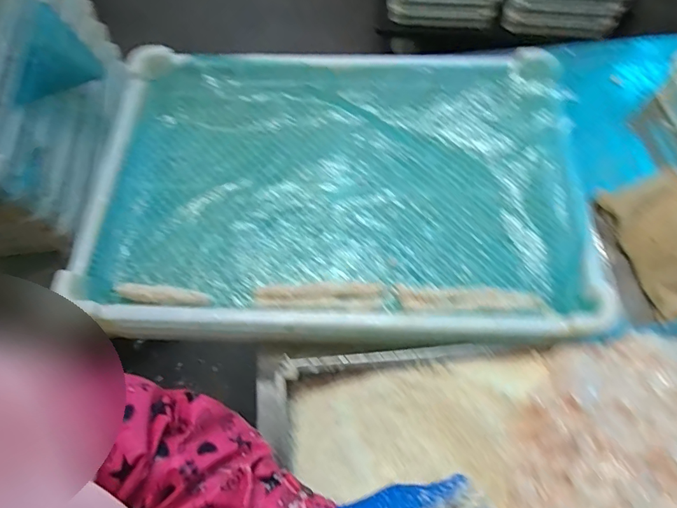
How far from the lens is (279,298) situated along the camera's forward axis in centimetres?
50.5

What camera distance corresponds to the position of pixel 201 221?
1.850 feet

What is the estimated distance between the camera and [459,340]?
46.7 centimetres

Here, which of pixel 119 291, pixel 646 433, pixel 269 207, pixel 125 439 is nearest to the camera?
pixel 125 439

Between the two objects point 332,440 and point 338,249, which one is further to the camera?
point 338,249

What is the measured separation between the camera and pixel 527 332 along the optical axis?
0.45m

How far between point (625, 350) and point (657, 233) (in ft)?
0.68

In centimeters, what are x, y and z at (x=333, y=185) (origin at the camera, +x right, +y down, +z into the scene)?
(-0.7, -9.0, 57.1)

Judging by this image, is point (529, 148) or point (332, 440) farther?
point (529, 148)

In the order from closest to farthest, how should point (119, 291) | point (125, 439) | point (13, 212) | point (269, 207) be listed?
1. point (125, 439)
2. point (119, 291)
3. point (269, 207)
4. point (13, 212)

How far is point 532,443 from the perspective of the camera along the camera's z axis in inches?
16.44

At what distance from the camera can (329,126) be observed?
24.26 inches

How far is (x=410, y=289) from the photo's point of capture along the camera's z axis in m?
0.51

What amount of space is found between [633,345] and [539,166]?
0.24 metres

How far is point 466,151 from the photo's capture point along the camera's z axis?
1.958 ft

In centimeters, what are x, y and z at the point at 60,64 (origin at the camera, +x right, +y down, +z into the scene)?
(-56.9, -38.7, 89.8)

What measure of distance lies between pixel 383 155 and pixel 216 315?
0.986 feet

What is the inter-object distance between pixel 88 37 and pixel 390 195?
86.2 cm

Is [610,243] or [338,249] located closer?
[338,249]

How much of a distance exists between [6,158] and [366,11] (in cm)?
153.3

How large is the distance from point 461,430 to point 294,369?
182 mm

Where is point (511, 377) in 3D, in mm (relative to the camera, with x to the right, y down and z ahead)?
(179, 127, 448)

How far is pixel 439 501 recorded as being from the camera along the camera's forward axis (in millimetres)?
314
